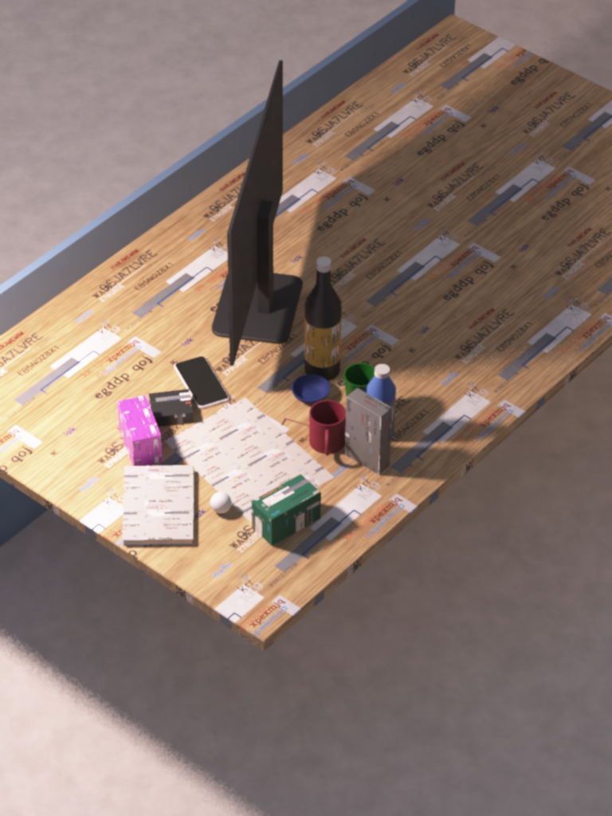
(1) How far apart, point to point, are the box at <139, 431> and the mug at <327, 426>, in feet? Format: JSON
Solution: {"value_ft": 1.2}
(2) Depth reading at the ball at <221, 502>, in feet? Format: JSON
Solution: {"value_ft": 16.5}
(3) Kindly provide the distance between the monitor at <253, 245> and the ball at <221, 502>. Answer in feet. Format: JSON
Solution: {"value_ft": 2.0}
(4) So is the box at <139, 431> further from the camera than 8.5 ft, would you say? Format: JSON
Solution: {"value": true}
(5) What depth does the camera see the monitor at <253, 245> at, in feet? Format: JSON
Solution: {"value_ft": 17.4}
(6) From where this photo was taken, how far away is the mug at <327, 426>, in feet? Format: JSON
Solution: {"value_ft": 16.8}
